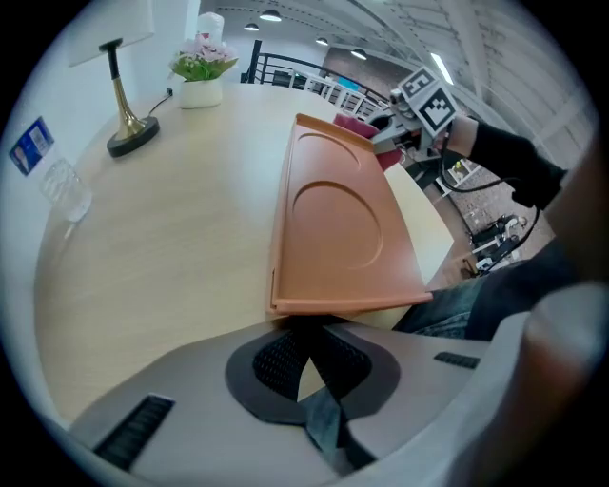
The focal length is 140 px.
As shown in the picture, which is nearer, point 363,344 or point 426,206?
point 363,344

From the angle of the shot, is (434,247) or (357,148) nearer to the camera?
(357,148)

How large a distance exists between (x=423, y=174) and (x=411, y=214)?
2.629 meters

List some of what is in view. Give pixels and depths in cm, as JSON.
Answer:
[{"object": "tray", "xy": [338, 228], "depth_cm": 11.9}]

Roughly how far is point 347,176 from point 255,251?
5.12 inches

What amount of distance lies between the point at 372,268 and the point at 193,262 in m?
0.173

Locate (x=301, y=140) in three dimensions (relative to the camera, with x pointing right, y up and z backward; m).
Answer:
(-0.006, 0.118, -0.149)

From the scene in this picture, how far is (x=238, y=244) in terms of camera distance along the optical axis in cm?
14.9

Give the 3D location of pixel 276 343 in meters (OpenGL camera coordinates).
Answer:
(-0.016, -0.055, -0.065)

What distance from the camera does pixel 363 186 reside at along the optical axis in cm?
14.7

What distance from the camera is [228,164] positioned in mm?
197

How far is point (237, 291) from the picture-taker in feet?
0.423

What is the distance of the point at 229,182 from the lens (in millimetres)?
182

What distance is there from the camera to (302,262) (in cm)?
10.2

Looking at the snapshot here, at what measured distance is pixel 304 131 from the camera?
0.512 feet

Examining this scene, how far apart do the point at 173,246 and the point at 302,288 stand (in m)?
0.147

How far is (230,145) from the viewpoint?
21.8cm

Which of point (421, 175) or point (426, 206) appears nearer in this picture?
point (426, 206)
